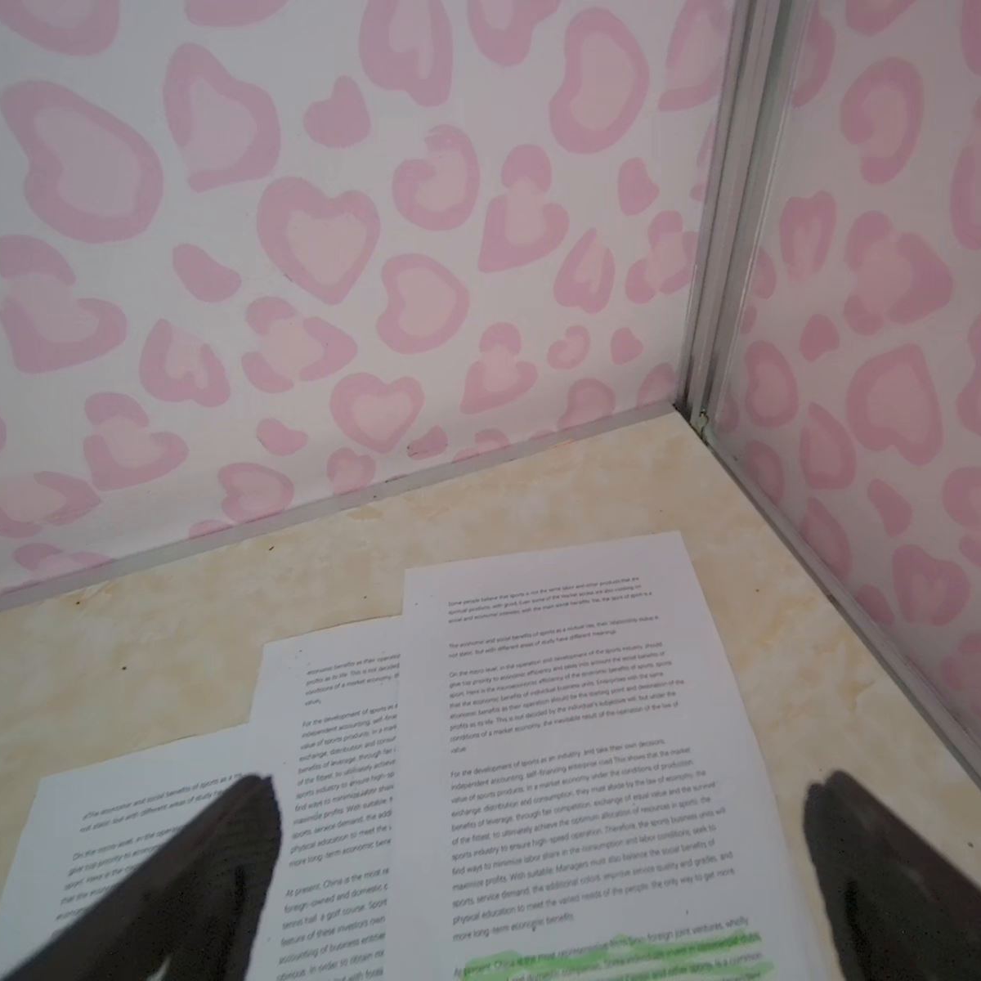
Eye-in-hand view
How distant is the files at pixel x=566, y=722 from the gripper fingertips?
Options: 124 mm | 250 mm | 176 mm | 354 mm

250 mm

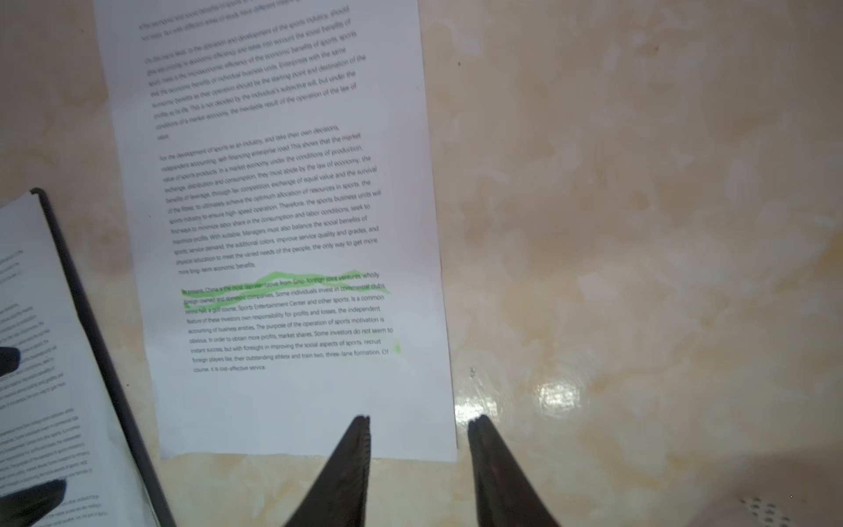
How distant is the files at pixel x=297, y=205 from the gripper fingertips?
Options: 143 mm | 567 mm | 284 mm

143 mm

